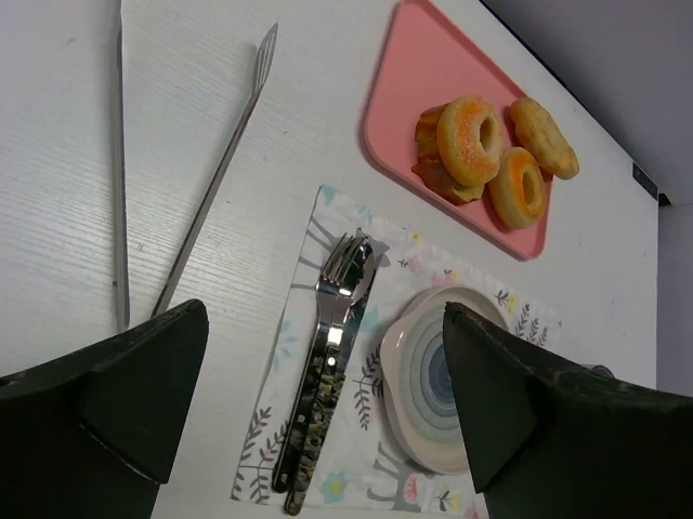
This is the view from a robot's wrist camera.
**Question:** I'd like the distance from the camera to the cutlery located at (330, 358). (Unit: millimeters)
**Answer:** Close to 356 millimeters.

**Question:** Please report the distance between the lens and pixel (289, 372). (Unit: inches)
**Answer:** It's about 13.6 inches away.

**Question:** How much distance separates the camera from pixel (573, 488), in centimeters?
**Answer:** Depth: 6.8 centimeters.

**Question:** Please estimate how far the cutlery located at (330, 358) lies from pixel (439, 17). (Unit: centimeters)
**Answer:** My estimate is 41.3 centimeters.

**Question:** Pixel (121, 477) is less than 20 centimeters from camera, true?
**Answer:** yes

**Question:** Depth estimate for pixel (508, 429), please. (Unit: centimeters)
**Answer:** It's 9.1 centimeters away.

